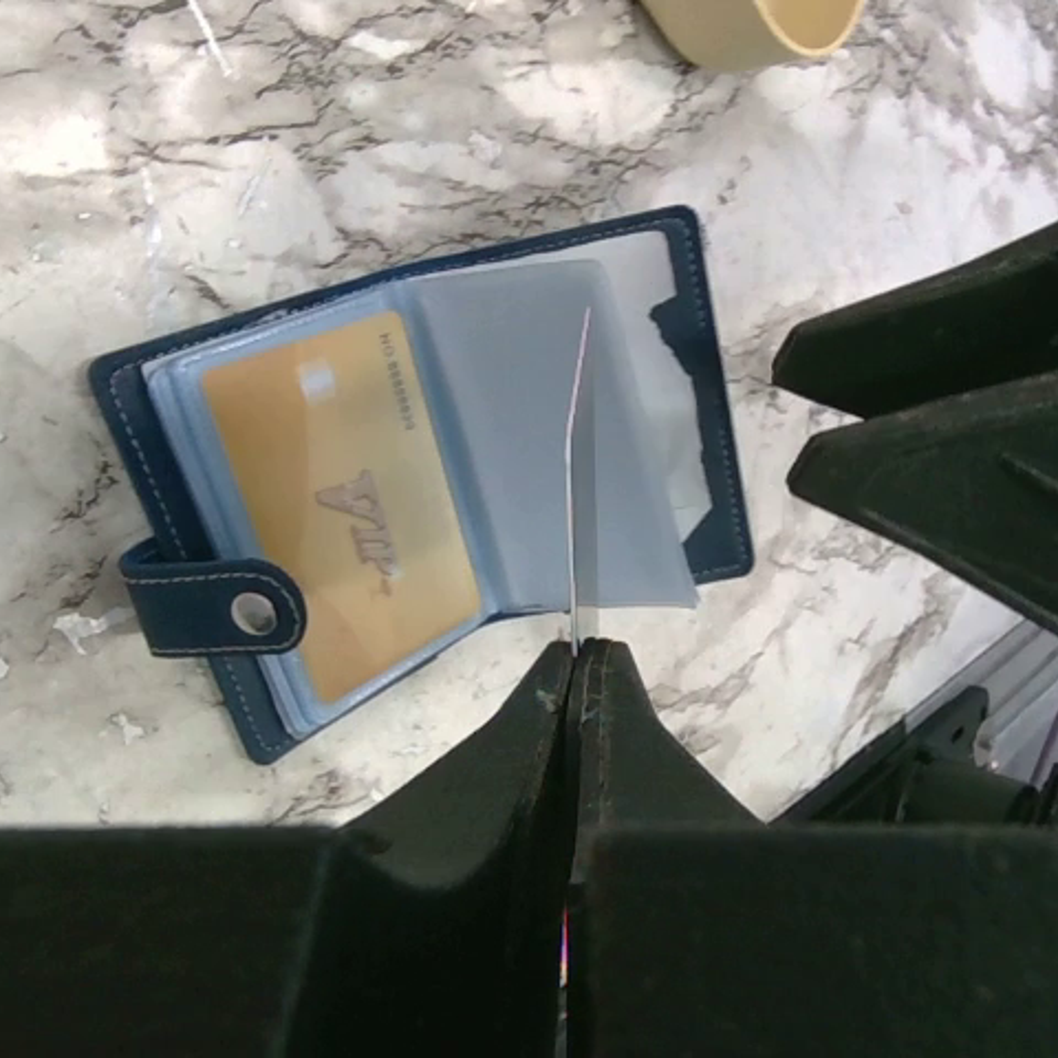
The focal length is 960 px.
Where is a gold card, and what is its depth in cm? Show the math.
Location: (322, 408)
Edges: (298, 342), (403, 658)
Size in the image = √((403 − 298)² + (658 − 342)²) = 333 px
True size ≈ 8.4 cm
Distance = focal length × true size ÷ size in the image = 960 × 8.4 ÷ 333 = 24.2 cm
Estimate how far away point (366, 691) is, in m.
0.244
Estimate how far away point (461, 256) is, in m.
0.245
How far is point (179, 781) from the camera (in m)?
0.224
